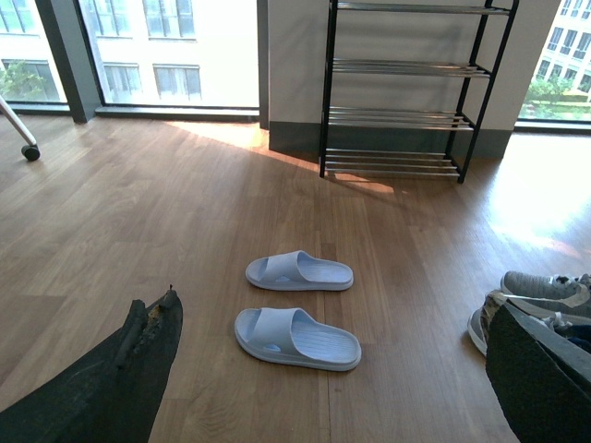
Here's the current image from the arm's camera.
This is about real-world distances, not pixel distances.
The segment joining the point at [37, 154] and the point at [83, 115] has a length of 0.41 meters.
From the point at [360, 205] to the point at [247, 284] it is 0.45 meters.
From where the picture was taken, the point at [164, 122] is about 1.78 meters away.
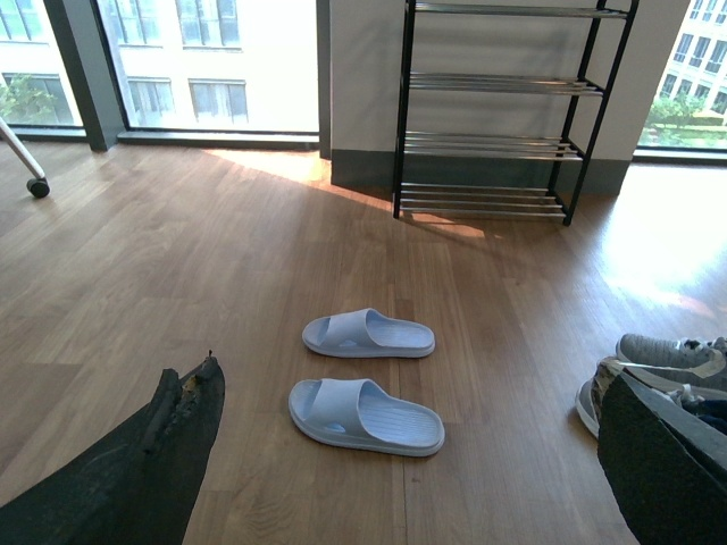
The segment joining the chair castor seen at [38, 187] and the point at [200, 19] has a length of 0.83 meters.
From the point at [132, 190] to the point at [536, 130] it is 1.25 meters.
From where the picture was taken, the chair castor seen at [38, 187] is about 1.36 meters away.
